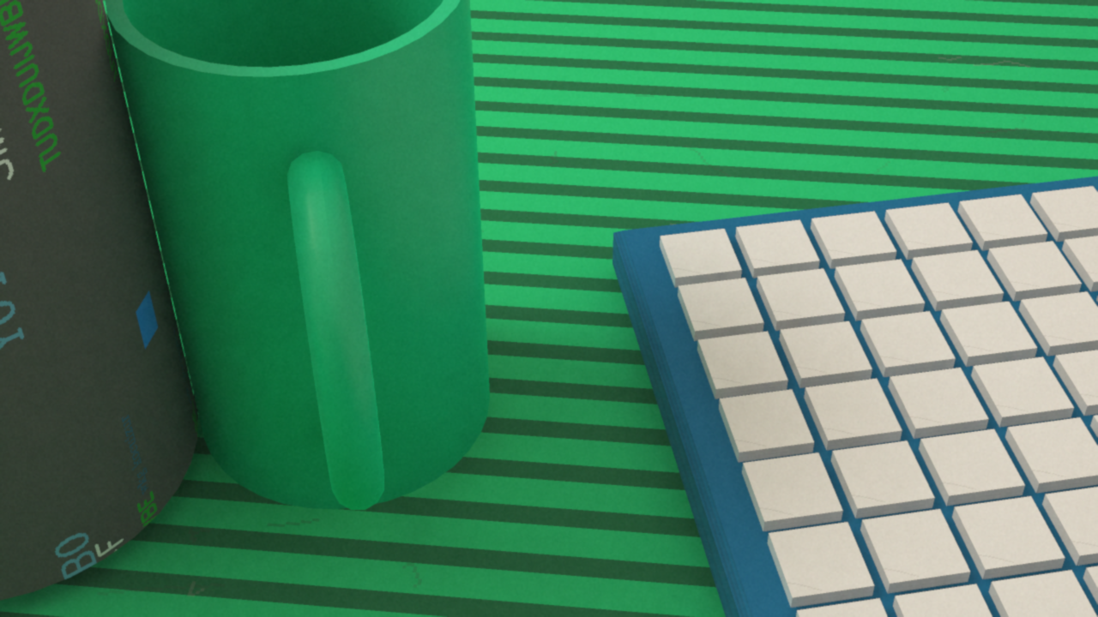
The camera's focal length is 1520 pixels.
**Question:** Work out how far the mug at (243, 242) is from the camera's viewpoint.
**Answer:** 27.8 cm

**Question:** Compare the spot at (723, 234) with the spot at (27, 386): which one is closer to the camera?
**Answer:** the spot at (27, 386)

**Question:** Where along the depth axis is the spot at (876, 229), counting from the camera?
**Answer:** 36.8 cm

